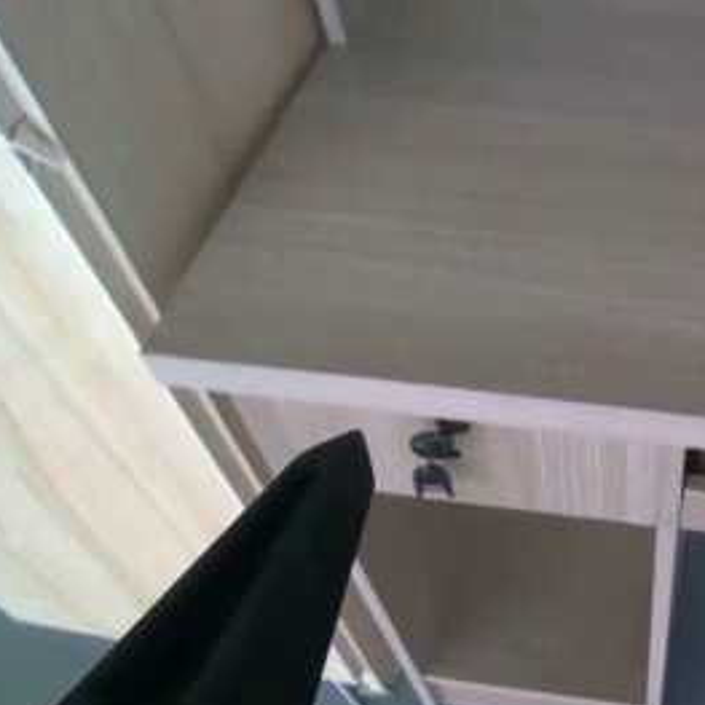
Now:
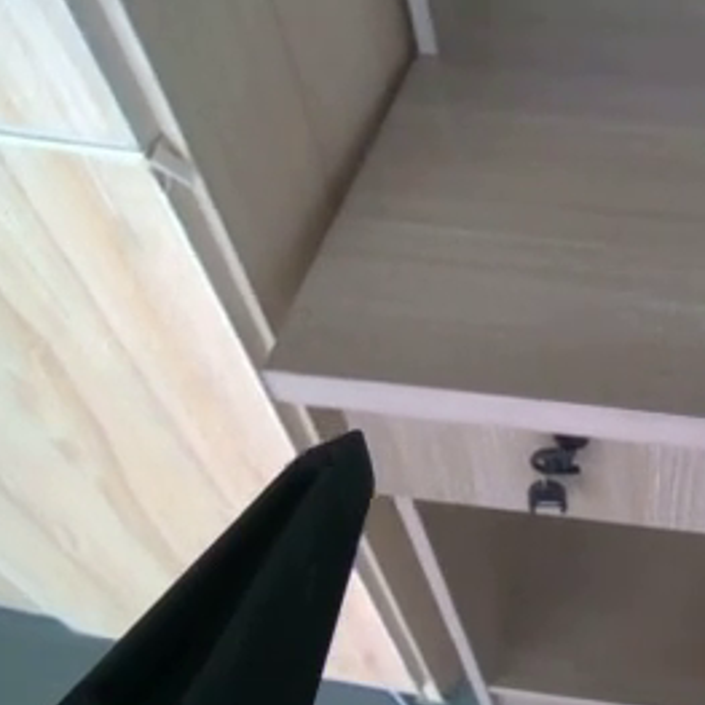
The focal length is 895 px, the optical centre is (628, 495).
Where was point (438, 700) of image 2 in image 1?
[380, 691]
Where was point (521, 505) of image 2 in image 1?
[409, 489]
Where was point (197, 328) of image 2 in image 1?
[84, 312]
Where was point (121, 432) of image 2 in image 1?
[29, 418]
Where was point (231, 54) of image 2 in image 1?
[104, 40]
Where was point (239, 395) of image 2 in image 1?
[136, 380]
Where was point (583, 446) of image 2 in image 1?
[464, 430]
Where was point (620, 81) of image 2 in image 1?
[526, 72]
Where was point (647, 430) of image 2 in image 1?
[518, 413]
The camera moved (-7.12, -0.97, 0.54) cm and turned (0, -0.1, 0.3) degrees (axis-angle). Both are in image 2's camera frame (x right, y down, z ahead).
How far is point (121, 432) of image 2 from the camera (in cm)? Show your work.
In image 1: (29, 418)
Lens distortion: too large to triangulate
Depth ≈ 65.1 cm
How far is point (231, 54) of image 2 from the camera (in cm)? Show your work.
In image 1: (104, 40)
Lens distortion: too large to triangulate
Depth ≈ 46.5 cm
